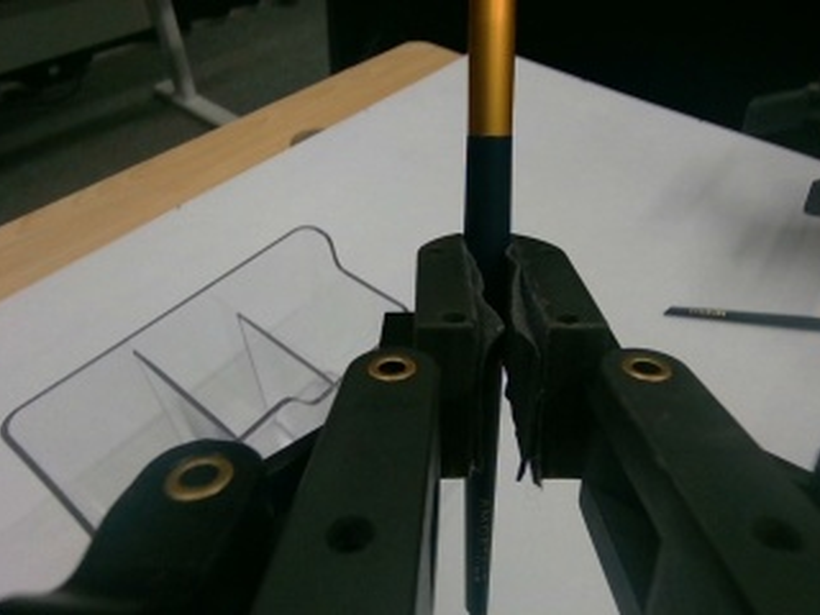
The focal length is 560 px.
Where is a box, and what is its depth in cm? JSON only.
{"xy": [206, 372], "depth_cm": 22.4}
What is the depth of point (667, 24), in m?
0.782
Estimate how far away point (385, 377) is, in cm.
7.0
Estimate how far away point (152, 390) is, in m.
0.203
